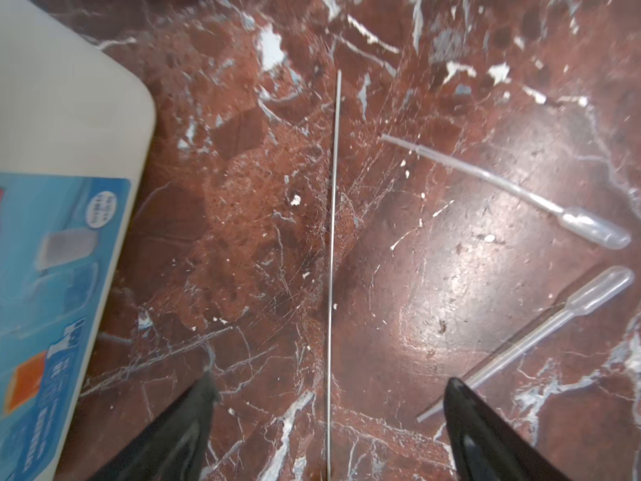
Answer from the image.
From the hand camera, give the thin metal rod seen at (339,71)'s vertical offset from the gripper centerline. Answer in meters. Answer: 0.099 meters up.
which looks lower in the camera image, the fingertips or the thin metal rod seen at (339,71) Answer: The fingertips.
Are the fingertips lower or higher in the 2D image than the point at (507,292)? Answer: Lower.
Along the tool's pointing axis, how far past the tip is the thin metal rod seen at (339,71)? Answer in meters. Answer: About 0.110 meters.
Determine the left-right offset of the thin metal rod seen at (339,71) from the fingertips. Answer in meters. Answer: 0.008 meters right.
